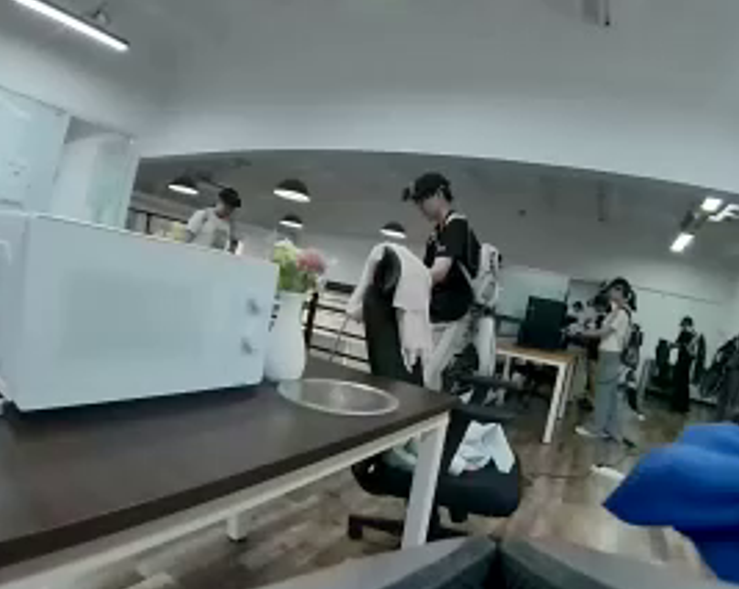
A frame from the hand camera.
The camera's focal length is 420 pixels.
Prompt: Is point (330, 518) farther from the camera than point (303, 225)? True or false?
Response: false

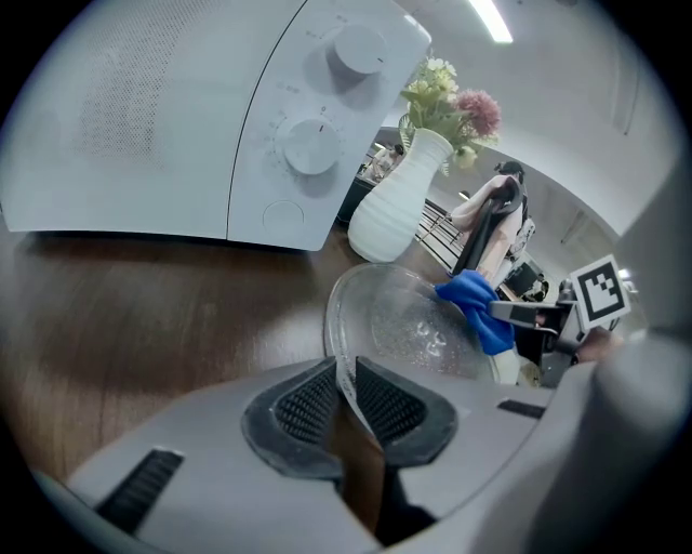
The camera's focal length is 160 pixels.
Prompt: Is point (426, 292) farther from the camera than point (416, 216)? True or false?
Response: true

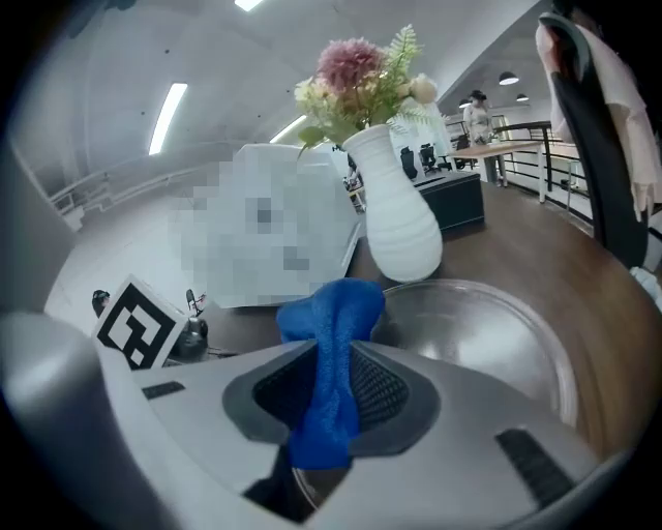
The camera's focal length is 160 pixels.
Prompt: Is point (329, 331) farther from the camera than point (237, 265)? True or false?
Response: false

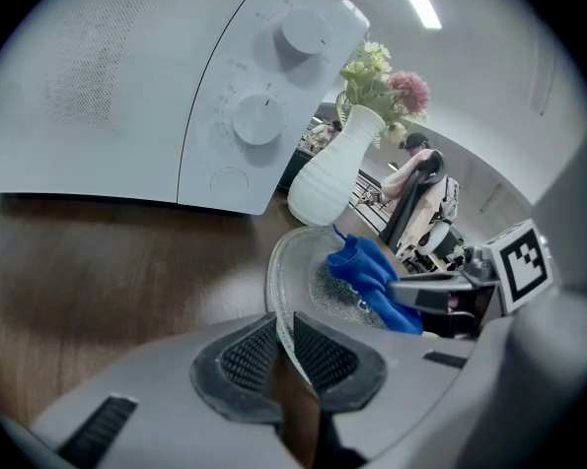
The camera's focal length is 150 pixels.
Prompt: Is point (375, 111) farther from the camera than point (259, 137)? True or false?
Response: true

